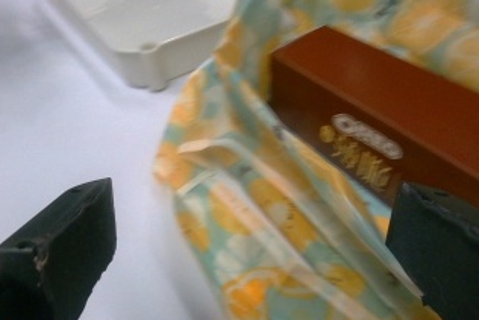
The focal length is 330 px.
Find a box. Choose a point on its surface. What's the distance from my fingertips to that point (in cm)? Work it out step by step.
Where the fingertips would meet: pixel (243, 201), depth ≈ 11.2 cm
Box: pixel (402, 126), depth ≈ 15.4 cm
Forward = object depth - fingertip depth = 15.4 - 11.2 = 4.2 cm
Right of the fingertips ≈ 7.8 cm
Down from the fingertips ≈ -3.2 cm
Distance = sqrt(forward^2 + right^2 + down^2) = sqrt(4.2^2 + 7.8^2 + (-3.2)^2) = 9.4 cm
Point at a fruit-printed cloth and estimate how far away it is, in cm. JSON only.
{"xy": [279, 223], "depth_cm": 16.7}
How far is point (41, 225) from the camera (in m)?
0.070
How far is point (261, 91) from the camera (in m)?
0.214
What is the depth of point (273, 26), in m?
0.205
